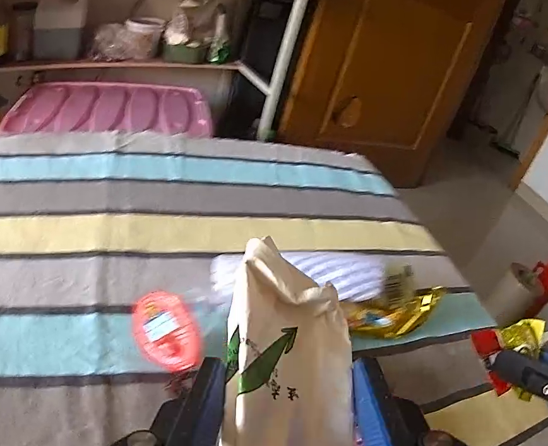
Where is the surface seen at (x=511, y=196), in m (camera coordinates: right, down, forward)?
(1.566, -0.213, 2.232)

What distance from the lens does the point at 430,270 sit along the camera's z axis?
0.355m

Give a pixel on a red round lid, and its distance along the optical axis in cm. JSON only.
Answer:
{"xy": [167, 331], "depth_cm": 20.0}

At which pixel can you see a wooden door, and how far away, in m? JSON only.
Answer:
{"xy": [407, 9], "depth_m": 1.122}

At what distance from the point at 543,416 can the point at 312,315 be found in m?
0.265

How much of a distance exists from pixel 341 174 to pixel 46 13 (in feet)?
3.264

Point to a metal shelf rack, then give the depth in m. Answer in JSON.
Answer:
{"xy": [103, 65], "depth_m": 1.018}

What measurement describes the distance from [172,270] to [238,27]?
1218 mm

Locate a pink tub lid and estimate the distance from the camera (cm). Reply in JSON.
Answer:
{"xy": [104, 117], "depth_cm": 86.0}

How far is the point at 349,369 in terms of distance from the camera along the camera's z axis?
11.8 cm

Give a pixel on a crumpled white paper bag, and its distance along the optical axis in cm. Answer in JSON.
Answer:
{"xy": [287, 388], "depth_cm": 10.4}

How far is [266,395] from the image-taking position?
97mm

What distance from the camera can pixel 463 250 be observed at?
1462 mm

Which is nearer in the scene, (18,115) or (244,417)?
(244,417)

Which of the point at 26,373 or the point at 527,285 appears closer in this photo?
the point at 26,373

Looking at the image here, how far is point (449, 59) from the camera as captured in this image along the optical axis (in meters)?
1.329

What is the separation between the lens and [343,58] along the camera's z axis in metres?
1.180

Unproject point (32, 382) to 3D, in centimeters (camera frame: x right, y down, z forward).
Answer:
(-13.6, 8.4, 17.3)

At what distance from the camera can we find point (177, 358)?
7.96 inches

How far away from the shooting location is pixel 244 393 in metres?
0.094

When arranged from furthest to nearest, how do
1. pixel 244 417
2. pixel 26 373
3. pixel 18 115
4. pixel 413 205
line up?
pixel 413 205
pixel 18 115
pixel 26 373
pixel 244 417

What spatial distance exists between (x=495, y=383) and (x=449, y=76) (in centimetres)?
149.7
